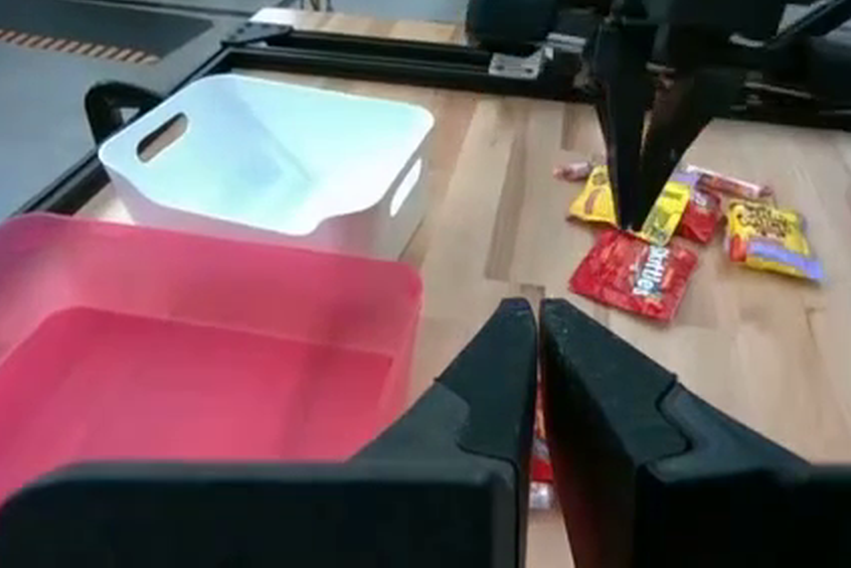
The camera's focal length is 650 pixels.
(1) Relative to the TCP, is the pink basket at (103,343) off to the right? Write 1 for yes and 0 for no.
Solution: 0
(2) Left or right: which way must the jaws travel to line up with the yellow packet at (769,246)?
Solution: From the hand's current position, the yellow packet at (769,246) is to the right.
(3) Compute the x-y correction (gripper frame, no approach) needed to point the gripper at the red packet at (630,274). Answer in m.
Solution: In gripper coordinates, pointing the fingers straight at the red packet at (630,274) calls for a shift of 0.095 m to the right and 0.142 m down.
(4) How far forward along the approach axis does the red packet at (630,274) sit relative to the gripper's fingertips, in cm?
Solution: In the pointing direction, the distance still to close between the jaws and the red packet at (630,274) is 31.8 cm.
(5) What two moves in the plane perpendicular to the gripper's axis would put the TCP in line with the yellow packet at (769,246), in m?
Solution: The alignment correction needed for the yellow packet at (769,246) in the end effector's frame is 0.200 m to the right and 0.130 m down.
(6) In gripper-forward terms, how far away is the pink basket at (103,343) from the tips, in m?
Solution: The approach-axis offset between the TCP and the pink basket at (103,343) is 0.245 m.
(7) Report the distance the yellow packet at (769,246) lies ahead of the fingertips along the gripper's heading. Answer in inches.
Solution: The along-axis distance from the fingertips to the yellow packet at (769,246) works out to 13.4 in.
